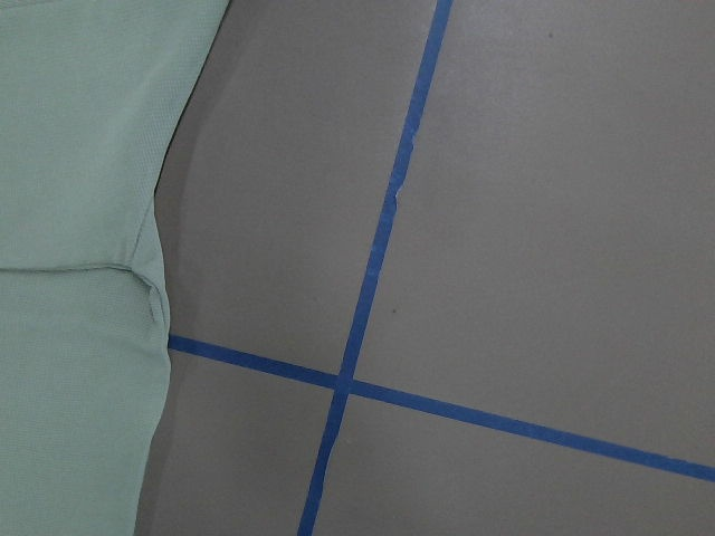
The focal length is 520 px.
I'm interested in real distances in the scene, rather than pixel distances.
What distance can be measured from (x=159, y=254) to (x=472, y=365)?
0.225 metres

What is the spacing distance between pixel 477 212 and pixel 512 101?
0.262ft

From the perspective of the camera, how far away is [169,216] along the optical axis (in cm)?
34.8

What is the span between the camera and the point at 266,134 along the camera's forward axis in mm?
349

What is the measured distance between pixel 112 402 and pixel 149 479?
0.190 ft

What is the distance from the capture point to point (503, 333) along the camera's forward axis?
353mm

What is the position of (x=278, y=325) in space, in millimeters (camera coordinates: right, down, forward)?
(-54, 40, 350)

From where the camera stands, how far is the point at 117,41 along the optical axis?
0.347m

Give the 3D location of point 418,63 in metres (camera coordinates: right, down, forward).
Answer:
(0.040, -0.138, 0.351)

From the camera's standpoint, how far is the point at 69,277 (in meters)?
0.343

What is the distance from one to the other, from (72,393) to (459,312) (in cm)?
26.6

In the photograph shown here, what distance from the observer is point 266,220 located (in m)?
0.349

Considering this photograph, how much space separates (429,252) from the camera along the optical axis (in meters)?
0.352

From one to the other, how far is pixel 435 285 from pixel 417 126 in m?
0.109

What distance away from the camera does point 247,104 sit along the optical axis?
349 millimetres

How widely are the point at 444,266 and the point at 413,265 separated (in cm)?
2.1

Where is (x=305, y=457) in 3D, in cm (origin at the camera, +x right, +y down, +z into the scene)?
(-3.6, 13.0, 35.0)

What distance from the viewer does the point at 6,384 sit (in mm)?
343
